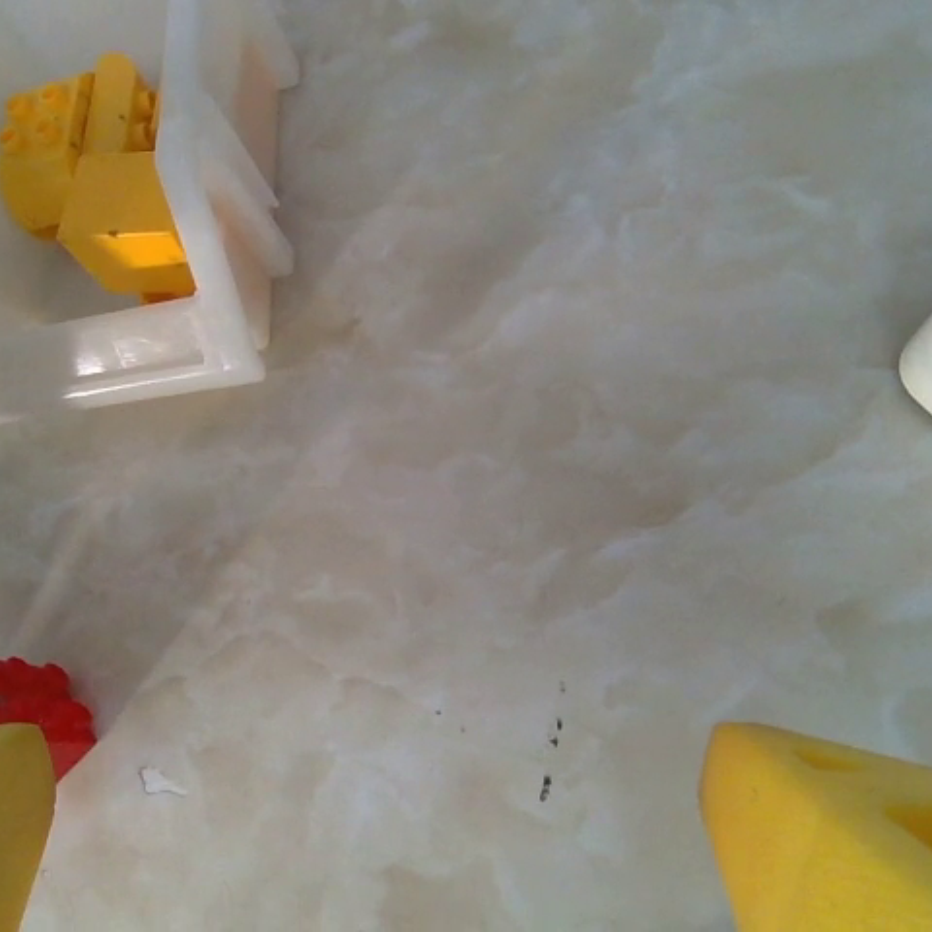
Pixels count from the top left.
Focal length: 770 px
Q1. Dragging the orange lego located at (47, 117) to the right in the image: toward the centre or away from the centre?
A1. toward the centre

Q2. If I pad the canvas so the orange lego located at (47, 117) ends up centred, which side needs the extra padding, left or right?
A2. left

